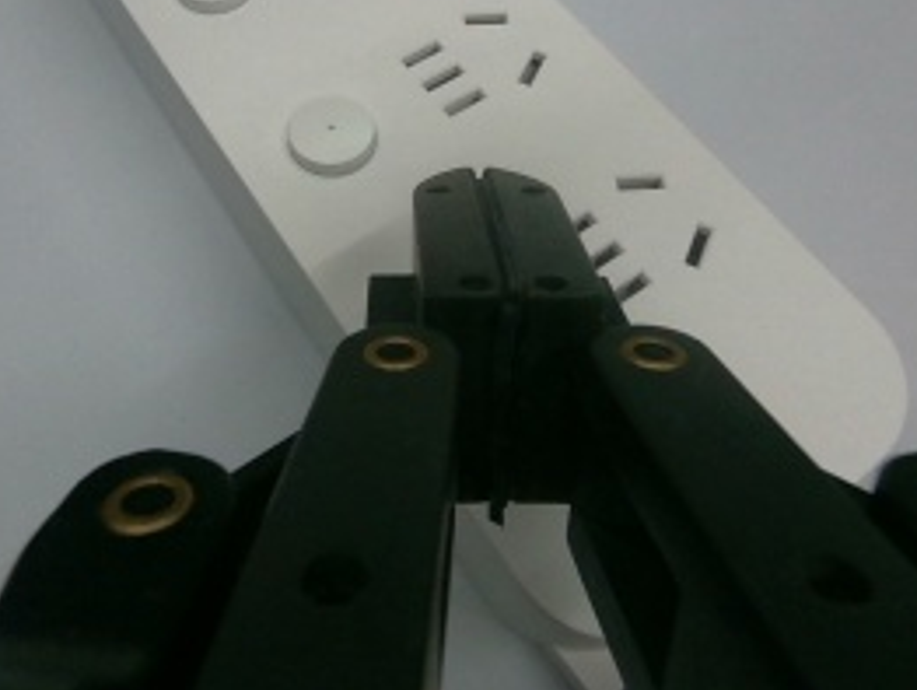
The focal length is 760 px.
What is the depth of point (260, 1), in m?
0.14
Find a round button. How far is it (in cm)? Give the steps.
Position in the image: (334, 127)
Endpoints: (288, 138), (376, 138)
Size in pixels = 376 − 288 = 88 px
Actual size ≈ 1.4 cm
Distance from the camera = focal length × actual size ÷ size in pixels = 760 × 1.4 ÷ 88 = 12.1 cm
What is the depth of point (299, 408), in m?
0.14
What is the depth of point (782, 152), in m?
0.17
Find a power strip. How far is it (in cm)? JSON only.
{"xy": [355, 47], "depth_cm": 13.4}
